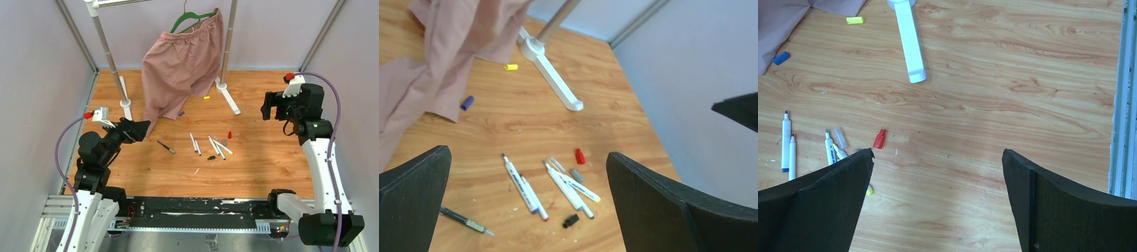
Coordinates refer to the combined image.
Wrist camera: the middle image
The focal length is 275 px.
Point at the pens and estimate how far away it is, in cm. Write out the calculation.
Location: (519, 182)
Edges: (502, 154), (535, 212)
Size in pixels = √((535 − 502)² + (212 − 154)²) = 67 px
True size ≈ 10.9 cm
Distance from the camera = focal length × true size / size in pixels = 275 × 10.9 / 67 = 44.7 cm
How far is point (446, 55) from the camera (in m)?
0.234
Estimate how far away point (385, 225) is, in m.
0.083
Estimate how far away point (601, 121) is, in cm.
69.9
